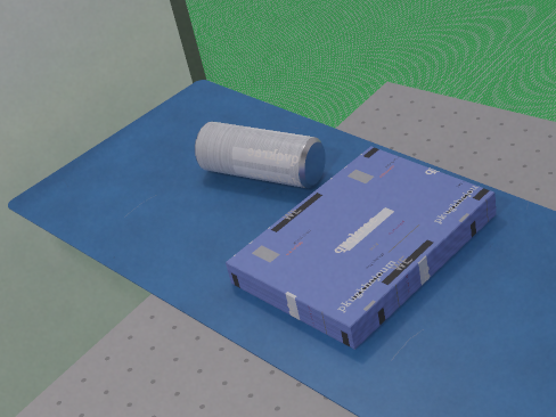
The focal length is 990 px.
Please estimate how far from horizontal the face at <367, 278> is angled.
Approx. 0°
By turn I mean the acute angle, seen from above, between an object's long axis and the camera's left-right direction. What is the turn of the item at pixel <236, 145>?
Approx. 29°
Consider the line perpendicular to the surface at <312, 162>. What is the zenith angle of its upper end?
Approx. 90°
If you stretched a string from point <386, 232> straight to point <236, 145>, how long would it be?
Approx. 21.0 centimeters
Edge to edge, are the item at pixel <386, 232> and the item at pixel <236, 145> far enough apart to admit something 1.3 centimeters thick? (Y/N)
Y
